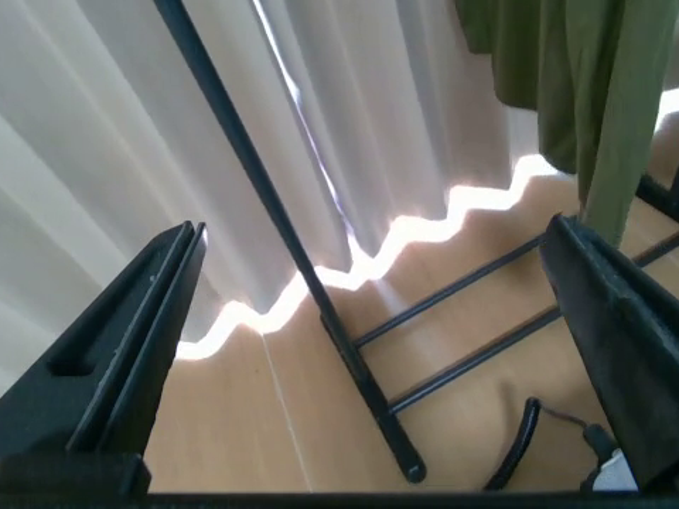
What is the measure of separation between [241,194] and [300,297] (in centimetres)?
31.1

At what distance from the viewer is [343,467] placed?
79.2 cm

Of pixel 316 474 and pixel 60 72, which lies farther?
pixel 316 474

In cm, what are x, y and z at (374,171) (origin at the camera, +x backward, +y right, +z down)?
(-84.8, 6.3, -15.2)

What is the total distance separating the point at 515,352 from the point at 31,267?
847 millimetres

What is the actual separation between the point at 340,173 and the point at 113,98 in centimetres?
36.9

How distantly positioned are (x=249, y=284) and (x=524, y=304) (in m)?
0.541

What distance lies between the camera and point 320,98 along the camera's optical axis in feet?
2.338

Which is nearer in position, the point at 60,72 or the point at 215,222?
the point at 60,72

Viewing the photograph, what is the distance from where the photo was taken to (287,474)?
81.0 cm

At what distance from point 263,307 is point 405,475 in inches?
17.16

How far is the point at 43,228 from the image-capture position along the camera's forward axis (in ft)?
2.283

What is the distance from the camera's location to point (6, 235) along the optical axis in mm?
691

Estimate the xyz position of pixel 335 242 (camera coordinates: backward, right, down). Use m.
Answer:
(-0.913, -0.008, -0.024)

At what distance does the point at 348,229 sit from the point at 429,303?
22.4 centimetres

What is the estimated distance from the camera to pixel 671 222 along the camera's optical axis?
3.030 ft

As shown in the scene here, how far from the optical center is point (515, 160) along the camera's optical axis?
0.975m

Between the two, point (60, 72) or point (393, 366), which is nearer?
point (60, 72)

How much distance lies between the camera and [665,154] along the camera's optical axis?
39.92 inches

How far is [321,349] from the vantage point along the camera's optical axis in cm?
94.1

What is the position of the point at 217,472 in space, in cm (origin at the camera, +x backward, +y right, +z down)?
(-84.3, -22.7, 40.4)
